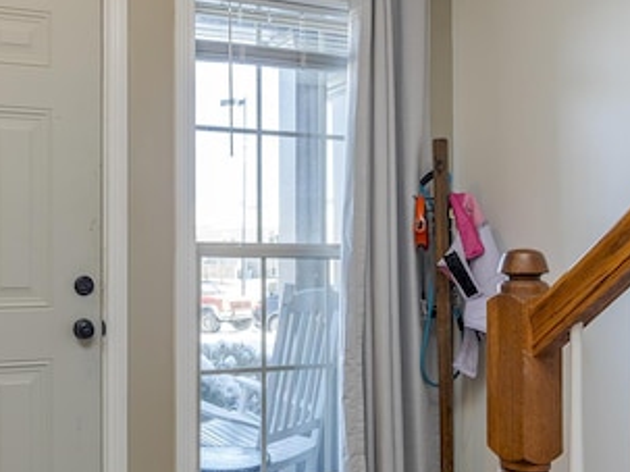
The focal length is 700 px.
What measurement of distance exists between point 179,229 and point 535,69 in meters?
1.31

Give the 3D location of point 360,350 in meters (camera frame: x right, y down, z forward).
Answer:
(0.15, 0.40, 2.50)

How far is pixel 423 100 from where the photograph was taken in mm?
2663

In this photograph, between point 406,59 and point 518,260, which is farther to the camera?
point 406,59

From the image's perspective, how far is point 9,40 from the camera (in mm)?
2067

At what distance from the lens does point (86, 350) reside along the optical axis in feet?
7.07

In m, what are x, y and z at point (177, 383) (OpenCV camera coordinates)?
(-0.46, 0.49, 2.28)

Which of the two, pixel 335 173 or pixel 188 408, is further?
pixel 335 173

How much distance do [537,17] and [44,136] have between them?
5.52 ft

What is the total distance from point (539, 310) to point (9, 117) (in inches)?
66.6

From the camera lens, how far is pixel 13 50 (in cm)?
207

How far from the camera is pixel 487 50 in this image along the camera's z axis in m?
2.74

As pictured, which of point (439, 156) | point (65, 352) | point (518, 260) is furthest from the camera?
point (439, 156)

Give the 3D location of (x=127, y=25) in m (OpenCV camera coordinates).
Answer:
(-0.61, -0.68, 2.24)

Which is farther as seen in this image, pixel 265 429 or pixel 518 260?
pixel 265 429

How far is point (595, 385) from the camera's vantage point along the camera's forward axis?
2.34 metres

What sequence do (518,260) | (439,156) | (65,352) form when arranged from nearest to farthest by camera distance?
(518,260) → (65,352) → (439,156)

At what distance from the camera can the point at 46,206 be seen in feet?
6.89

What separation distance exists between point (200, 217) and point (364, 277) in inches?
23.9

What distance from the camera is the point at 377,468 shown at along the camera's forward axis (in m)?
2.50

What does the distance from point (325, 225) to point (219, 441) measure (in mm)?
882

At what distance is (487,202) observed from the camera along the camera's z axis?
271 centimetres

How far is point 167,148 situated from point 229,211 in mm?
335
